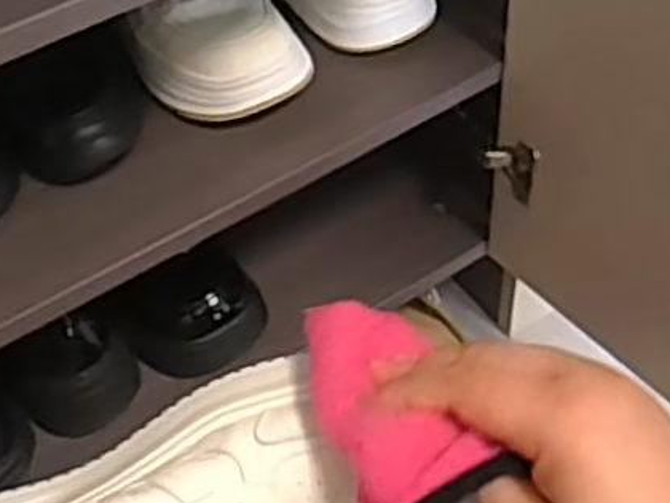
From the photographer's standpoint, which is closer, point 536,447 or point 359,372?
point 536,447

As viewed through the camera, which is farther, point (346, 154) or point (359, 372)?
point (346, 154)

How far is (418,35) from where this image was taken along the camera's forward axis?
749 mm

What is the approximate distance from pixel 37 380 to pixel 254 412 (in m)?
0.407

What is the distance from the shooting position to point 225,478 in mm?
379

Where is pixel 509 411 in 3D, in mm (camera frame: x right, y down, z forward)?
(58, 52, 340)

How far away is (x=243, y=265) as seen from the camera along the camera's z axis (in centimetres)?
83.8

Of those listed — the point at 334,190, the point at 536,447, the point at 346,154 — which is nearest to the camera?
the point at 536,447

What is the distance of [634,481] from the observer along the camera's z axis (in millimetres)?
327

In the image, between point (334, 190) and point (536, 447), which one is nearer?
point (536, 447)

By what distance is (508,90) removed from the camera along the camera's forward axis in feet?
2.431

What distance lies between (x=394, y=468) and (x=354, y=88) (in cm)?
42.2

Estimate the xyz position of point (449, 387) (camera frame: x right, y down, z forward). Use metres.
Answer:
(0.040, 0.046, 0.356)

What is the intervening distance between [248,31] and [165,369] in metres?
0.295

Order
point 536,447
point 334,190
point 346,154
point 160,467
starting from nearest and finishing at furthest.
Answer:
point 536,447 → point 160,467 → point 346,154 → point 334,190

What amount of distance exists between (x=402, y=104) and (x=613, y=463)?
0.438 m

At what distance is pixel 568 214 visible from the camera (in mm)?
761

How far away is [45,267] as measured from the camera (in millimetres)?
689

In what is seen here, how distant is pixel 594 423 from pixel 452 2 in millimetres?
483

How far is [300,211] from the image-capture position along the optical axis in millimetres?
858

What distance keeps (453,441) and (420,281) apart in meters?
0.558

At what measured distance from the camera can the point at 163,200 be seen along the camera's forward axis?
27.58 inches

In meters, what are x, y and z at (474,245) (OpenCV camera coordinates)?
(0.124, -0.006, 0.905)
